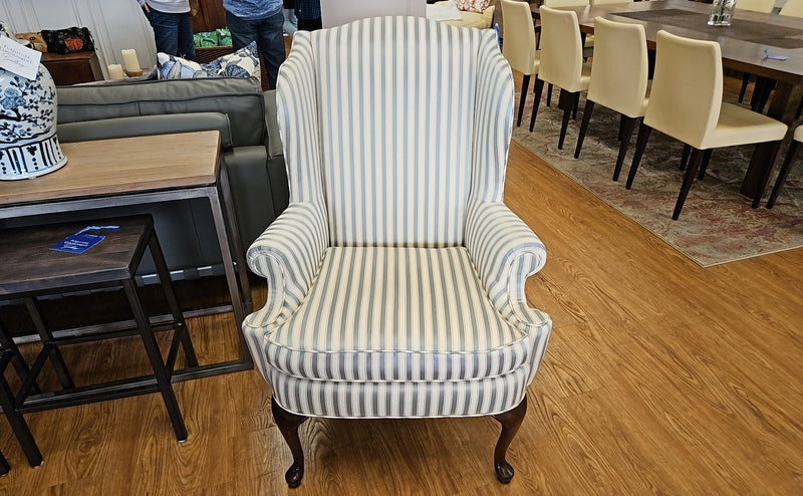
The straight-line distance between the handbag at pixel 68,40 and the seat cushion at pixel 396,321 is 3.69 metres.
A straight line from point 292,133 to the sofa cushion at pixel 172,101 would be 0.52 metres long.
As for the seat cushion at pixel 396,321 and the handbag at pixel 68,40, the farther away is the handbag.
